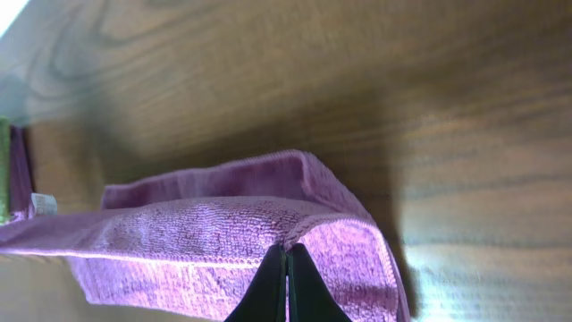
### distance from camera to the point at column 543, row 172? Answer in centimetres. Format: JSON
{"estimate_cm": 12.5}

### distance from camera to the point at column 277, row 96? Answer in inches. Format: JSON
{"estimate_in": 7.5}

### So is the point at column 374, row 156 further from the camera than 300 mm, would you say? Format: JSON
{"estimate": false}

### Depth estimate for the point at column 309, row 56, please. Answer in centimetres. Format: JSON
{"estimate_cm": 17.5}

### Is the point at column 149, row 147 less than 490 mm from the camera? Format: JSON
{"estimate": true}

